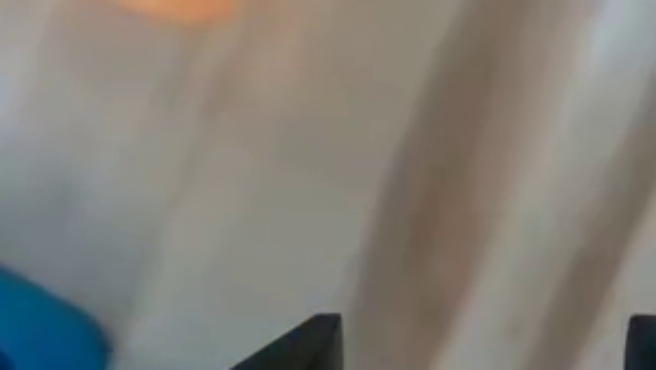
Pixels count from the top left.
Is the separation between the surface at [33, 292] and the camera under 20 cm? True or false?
false

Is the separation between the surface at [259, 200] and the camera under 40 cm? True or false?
true

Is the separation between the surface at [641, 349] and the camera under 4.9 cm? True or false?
false

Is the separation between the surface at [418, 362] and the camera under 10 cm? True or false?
false

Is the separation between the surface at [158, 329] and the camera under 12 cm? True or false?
false

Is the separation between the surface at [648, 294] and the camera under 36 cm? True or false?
true

